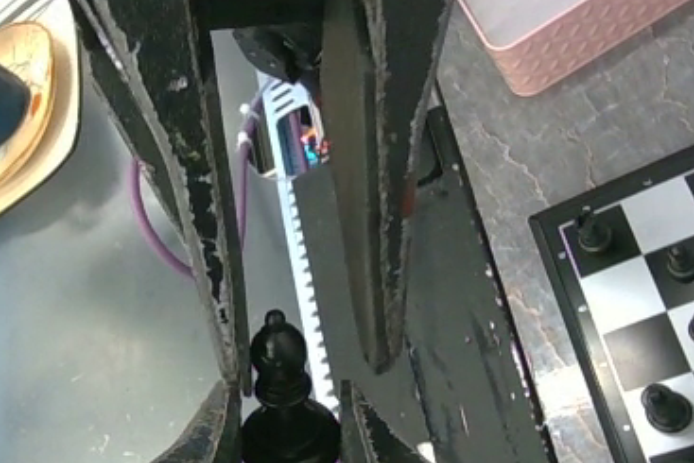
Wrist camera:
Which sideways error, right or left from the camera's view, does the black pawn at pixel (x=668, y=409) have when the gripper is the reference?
right
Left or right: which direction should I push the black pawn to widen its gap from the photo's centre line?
right
